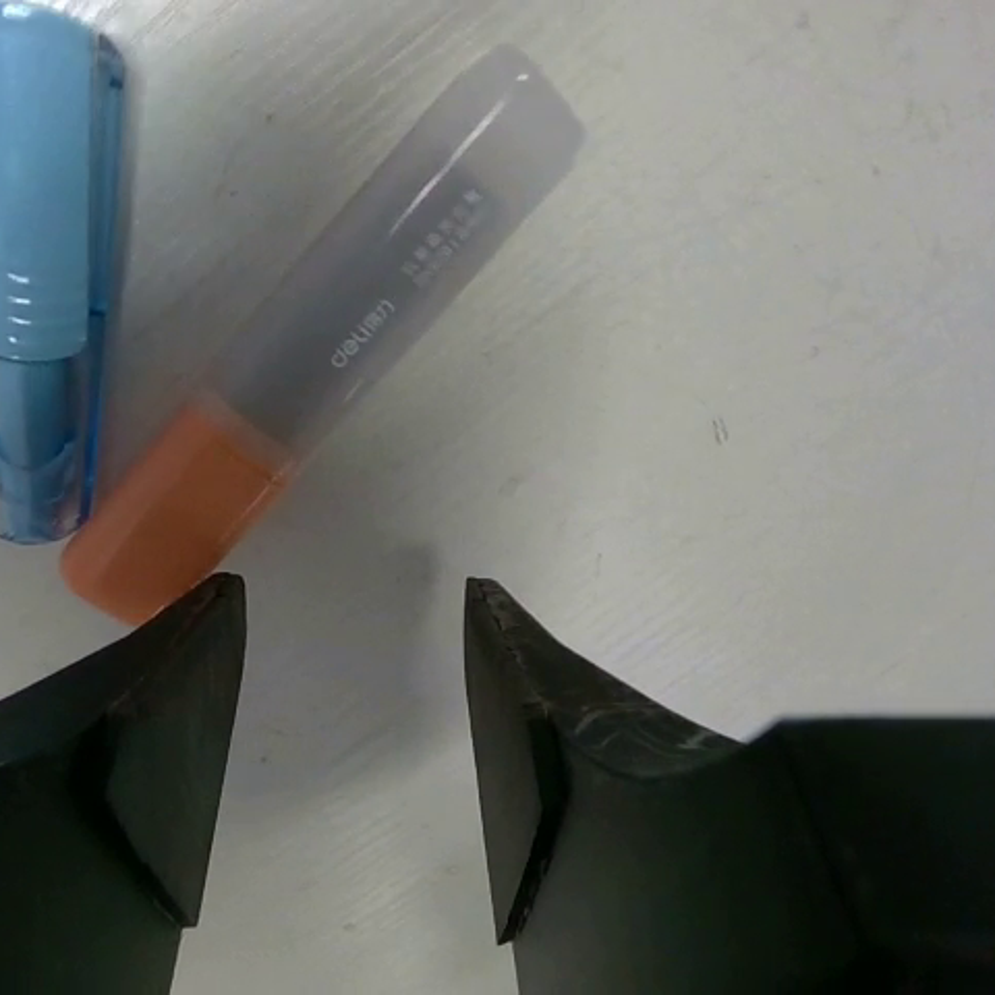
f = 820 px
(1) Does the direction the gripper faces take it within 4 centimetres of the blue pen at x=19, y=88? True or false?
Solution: false
